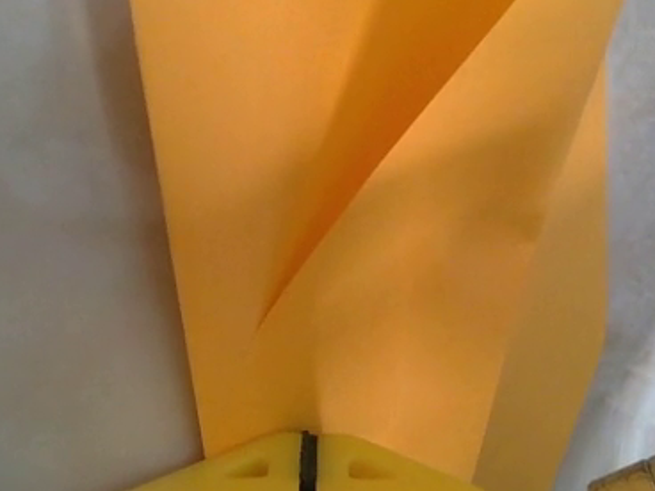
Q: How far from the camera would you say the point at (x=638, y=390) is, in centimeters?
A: 18.5 cm
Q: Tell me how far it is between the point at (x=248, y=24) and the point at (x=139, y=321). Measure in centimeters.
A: 3.3 cm
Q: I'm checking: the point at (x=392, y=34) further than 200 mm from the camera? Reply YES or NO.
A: NO
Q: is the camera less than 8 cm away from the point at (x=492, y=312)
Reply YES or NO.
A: NO
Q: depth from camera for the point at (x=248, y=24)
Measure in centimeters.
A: 7.1 cm
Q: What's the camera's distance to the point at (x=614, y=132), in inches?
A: 5.6 in
